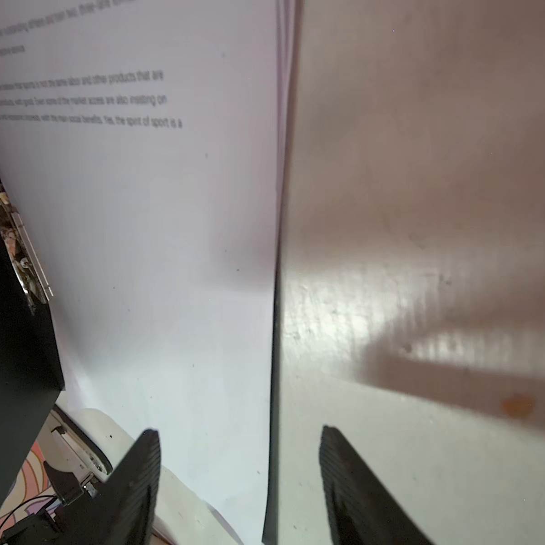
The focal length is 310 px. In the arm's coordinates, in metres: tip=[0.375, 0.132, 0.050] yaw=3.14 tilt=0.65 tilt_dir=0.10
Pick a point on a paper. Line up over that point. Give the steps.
Paper: pixel (126, 101)
Going straight down, the gripper lands at: (289, 368)
Error right in the picture ≈ -0.068 m
Error up in the picture ≈ 0.085 m
Picture right, in the arm's axes = (cos(yaw), sin(yaw)) = (cos(3.14), sin(3.14)) = (-1.000, 0.002)
Picture up, in the arm's axes = (-sin(yaw), cos(yaw)) = (-0.002, -1.000)
Move = error right × picture right + error up × picture up = -0.068 × (-1.000, 0.002) + 0.085 × (-0.002, -1.000) = (0.068, -0.085) m
New position = tip + move = (0.375, 0.132) + (0.068, -0.085) = (0.443, 0.047) m
Distance to move = √(0.068² + (-0.085)²) = 0.109 m
Lined up to begin with (within 0.02 m)? 0.109 ≥ 0.02, so no
